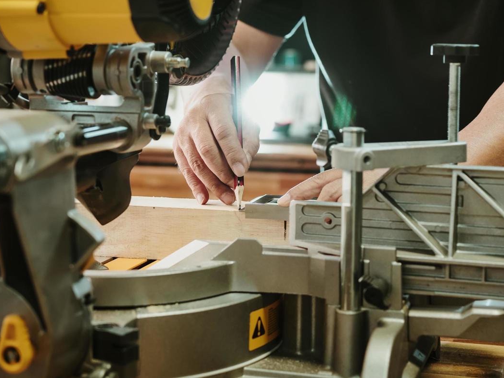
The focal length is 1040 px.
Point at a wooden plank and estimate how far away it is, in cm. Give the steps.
Position in the image: (180, 227)
Opposite edges: (83, 213), (285, 223)
Apparent span = √((285 − 83)² + (223 − 213)²) = 202 px
Physical span ≈ 24.3 cm
Distance = focal length × physical span / apparent span = 1040 × 24.3 / 202 = 125.1 cm
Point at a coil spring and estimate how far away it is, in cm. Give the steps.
Position in the image: (71, 75)
Opposite edges: (48, 91), (94, 58)
Apparent span = √((94 − 48)² + (91 − 58)²) = 57 px
Physical span ≈ 5.1 cm
Distance = focal length × physical span / apparent span = 1040 × 5.1 / 57 = 93.1 cm
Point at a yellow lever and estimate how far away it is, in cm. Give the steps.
Position in the image: (14, 345)
Opposite edges: (14, 314), (14, 373)
Apparent span = 373 − 314 = 59 px
Physical span ≈ 4.5 cm
Distance = focal length × physical span / apparent span = 1040 × 4.5 / 59 = 79.3 cm
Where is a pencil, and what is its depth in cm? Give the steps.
Position in the image: (237, 122)
Opposite edges: (235, 55), (239, 208)
Apparent span = √((239 − 235)² + (208 − 55)²) = 153 px
Physical span ≈ 17.7 cm
Distance = focal length × physical span / apparent span = 1040 × 17.7 / 153 = 120.3 cm
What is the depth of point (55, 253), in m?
0.806
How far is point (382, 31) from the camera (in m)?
1.502
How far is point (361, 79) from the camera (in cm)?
153.3
